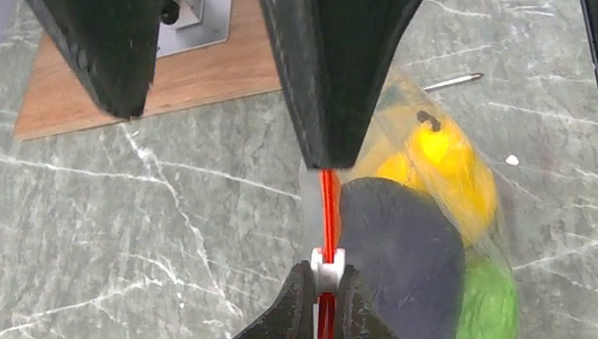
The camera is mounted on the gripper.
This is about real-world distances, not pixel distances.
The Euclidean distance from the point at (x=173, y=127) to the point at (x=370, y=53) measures 48.1 centimetres.
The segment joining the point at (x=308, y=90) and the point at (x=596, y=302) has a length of 33.2 centimetres.
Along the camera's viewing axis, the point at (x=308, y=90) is 8.9 centimetres out.
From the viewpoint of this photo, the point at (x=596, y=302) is 32.9 centimetres away.
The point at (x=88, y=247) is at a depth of 52.7 centimetres.
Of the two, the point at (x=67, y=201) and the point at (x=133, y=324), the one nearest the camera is the point at (x=133, y=324).
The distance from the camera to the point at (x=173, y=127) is 55.6 centimetres.
